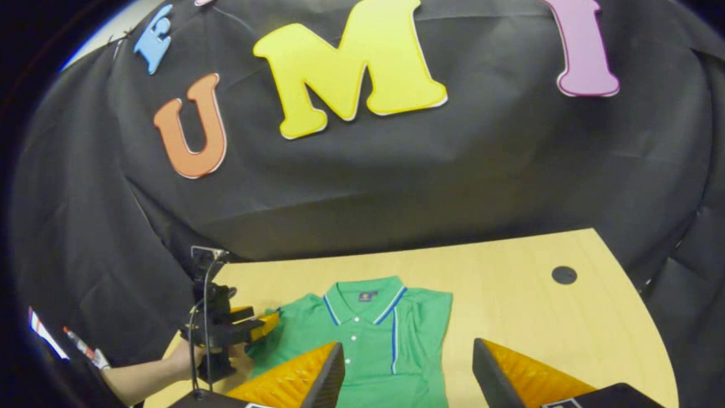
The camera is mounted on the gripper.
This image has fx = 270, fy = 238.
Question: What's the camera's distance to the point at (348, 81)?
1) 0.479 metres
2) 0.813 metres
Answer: 1)

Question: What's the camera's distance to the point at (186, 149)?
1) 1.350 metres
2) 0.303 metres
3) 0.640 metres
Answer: 3)

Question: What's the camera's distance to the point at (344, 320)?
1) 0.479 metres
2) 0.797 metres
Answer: 1)

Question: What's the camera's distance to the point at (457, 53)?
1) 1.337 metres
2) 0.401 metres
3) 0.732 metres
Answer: 2)

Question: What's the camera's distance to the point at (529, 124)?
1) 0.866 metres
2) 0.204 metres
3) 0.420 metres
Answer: 3)

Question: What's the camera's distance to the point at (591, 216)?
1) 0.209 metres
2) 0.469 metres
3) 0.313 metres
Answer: 2)

